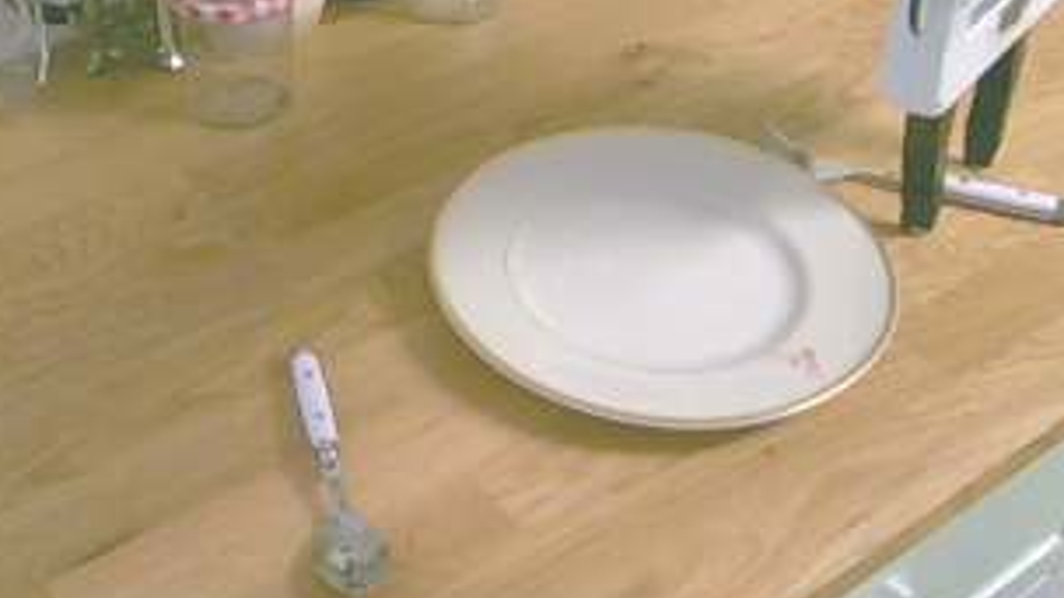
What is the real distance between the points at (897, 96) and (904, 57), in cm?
2.2
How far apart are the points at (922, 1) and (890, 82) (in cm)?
4.9
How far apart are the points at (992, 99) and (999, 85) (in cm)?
1.1
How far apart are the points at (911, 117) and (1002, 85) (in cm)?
10.3
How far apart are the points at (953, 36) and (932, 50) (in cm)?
1.3
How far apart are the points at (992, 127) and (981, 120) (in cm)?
0.7
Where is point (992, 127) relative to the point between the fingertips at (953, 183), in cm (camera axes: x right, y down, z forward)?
2.8, -3.5, 0.9
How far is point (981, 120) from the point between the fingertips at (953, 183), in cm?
4.7
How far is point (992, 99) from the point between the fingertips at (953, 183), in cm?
5.7
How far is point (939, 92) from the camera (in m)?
0.727
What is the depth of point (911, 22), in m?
0.713
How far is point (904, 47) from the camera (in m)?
0.725
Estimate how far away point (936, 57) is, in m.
0.716
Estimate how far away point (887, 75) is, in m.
0.738
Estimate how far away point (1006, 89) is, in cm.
84.4
